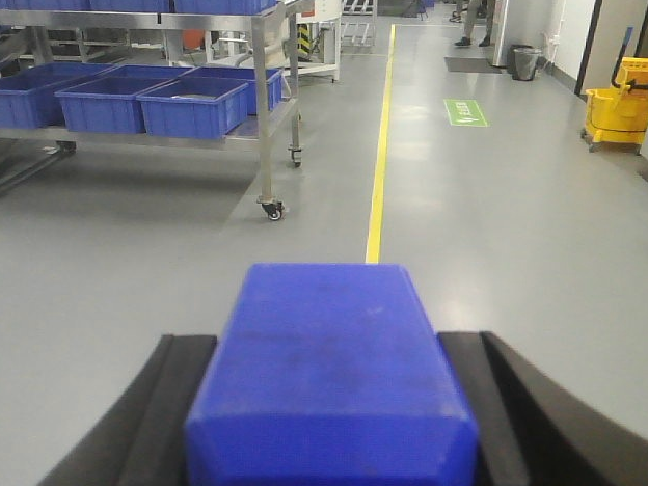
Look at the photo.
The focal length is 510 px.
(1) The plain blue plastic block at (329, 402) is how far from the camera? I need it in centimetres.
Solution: About 7.6 cm
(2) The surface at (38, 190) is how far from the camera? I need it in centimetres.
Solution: About 263.7 cm
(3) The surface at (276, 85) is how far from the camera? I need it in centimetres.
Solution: About 256.0 cm
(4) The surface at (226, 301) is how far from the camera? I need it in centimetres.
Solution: About 181.4 cm
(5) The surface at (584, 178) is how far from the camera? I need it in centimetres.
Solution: About 276.0 cm
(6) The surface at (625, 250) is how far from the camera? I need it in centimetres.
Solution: About 211.3 cm
